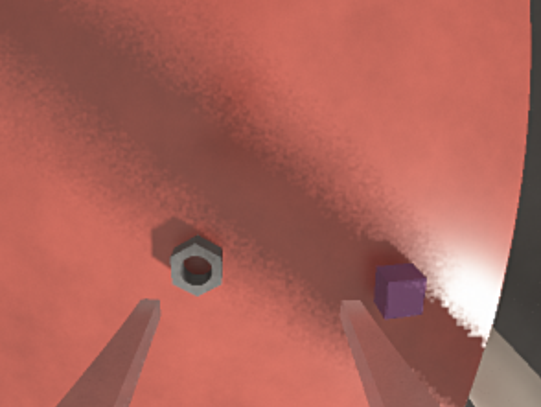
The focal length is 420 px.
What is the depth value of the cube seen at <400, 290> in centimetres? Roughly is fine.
26 centimetres
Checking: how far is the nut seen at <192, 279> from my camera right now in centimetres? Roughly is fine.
27 centimetres
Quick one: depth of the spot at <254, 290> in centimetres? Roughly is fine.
28 centimetres
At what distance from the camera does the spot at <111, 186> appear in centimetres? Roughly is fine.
26 centimetres
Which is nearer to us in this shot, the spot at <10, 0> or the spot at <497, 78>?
the spot at <10, 0>
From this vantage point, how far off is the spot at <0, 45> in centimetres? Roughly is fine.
23 centimetres
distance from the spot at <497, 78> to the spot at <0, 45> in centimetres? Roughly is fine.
34 centimetres
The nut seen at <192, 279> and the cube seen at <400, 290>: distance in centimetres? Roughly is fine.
14 centimetres
